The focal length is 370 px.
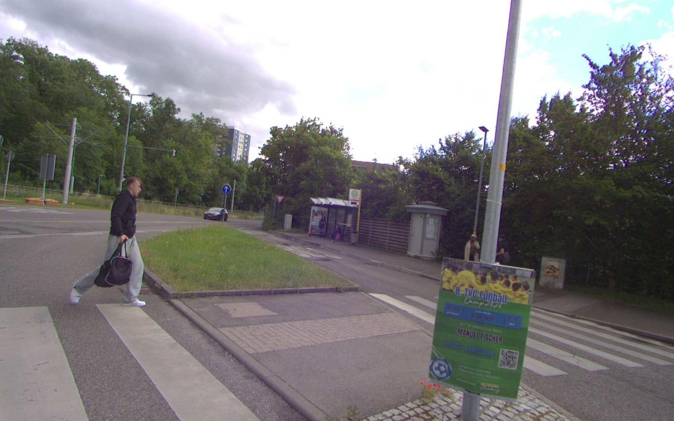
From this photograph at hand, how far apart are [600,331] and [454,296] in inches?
131

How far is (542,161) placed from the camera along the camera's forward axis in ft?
45.4

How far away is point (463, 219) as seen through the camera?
60.8ft

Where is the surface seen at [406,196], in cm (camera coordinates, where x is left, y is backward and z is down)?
(-425, -2245, -83)

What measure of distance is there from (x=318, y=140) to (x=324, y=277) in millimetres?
25471

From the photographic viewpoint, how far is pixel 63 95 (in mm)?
57750

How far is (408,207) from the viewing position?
18290 millimetres

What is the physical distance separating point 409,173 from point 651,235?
1201 cm

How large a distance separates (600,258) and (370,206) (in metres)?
12.8

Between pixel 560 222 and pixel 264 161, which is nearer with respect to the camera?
pixel 560 222

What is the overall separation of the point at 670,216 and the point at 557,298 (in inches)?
212

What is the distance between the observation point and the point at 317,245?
69.4 ft

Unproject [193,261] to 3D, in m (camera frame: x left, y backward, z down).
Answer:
(3.31, -8.49, 1.14)

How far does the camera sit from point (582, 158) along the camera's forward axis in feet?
43.6

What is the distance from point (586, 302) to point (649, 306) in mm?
2316

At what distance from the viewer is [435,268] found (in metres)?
15.1

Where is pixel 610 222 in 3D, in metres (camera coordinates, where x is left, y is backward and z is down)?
(-8.93, -11.86, 0.38)

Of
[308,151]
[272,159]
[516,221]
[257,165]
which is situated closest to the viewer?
[516,221]

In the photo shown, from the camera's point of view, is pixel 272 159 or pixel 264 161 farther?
pixel 264 161

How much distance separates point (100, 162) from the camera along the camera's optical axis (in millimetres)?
54660

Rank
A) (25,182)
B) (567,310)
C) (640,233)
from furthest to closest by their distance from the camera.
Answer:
(25,182), (640,233), (567,310)

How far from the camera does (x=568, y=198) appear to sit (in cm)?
1401

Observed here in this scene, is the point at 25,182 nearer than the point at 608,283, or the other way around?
the point at 608,283
